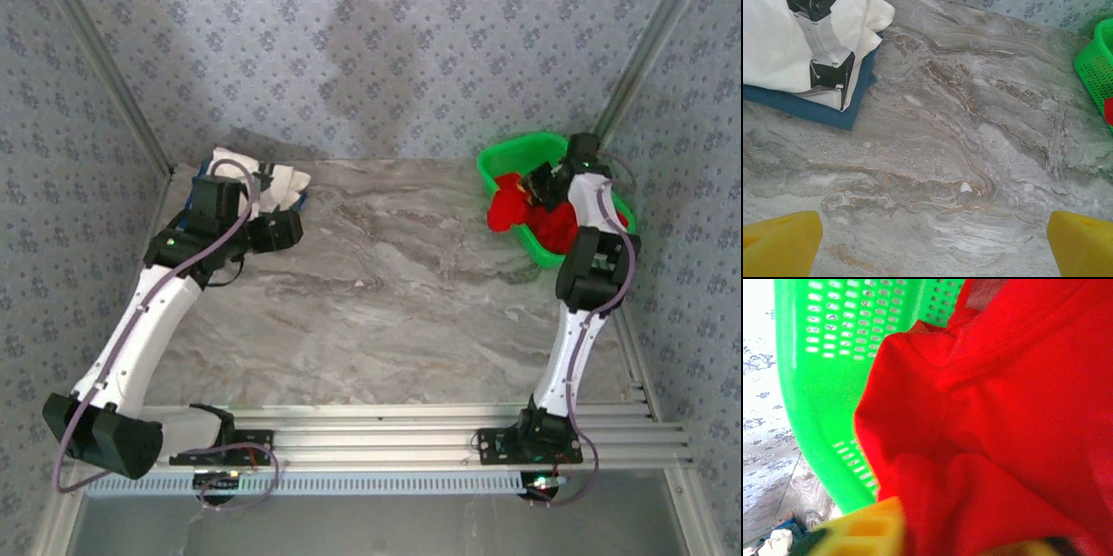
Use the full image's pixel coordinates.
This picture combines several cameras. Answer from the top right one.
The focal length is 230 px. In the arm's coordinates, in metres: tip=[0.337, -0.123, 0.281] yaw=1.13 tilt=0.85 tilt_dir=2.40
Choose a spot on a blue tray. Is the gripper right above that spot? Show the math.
Blue tray: pixel (806, 107)
Going straight down, the gripper lands at: (876, 222)
Gap right in the image ≈ -0.107 m
Gap up in the image ≈ 0.142 m
Image right, in the arm's axes = (cos(yaw), sin(yaw)) = (cos(1.13), sin(1.13)) = (0.427, 0.904)
Image up, in the arm's axes = (-sin(yaw), cos(yaw)) = (-0.904, 0.427)
Move = gap right · image right + gap up · image up = -0.107 · (0.427, 0.904) + 0.142 · (-0.904, 0.427) = (-0.174, -0.036) m
New position = tip + move = (0.337, -0.123) + (-0.174, -0.036) = (0.163, -0.159) m
Distance to move = √((-0.174)² + (-0.036)²) = 0.178 m
Lined up (within 0.02 m)? 0.178 ≥ 0.02, so no
